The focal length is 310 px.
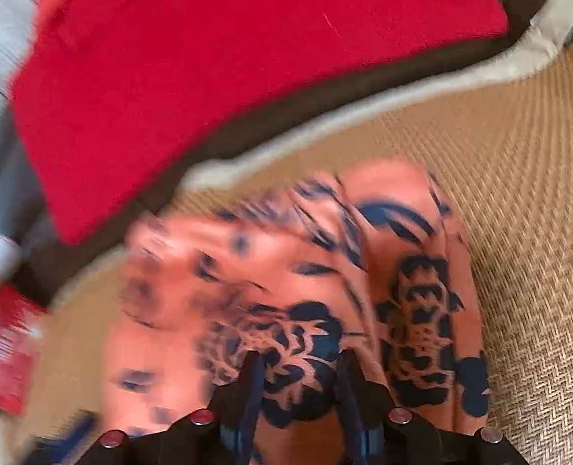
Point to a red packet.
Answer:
(3, 350)

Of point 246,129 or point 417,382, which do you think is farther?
point 246,129

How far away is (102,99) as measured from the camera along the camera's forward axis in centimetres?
43.3

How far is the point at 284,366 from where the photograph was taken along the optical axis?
4.00 inches

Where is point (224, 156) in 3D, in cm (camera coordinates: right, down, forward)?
(-9.2, -11.6, 44.0)

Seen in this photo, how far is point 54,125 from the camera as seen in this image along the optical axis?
46.1 cm

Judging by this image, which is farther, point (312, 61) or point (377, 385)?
point (312, 61)

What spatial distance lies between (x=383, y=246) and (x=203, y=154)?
0.382 meters

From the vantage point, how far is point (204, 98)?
0.410 m

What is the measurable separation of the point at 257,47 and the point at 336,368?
16.64 inches

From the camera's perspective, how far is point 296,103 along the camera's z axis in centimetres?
38.7

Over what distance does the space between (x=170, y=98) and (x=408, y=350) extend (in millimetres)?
464

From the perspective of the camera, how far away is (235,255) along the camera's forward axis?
0.141 m

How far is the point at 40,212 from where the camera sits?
547 millimetres

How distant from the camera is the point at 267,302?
12.1 cm

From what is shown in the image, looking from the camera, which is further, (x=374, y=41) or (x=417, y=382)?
(x=374, y=41)

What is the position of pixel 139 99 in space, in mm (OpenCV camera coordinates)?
(-238, -226, 423)

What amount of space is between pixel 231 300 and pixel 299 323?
0.035 m
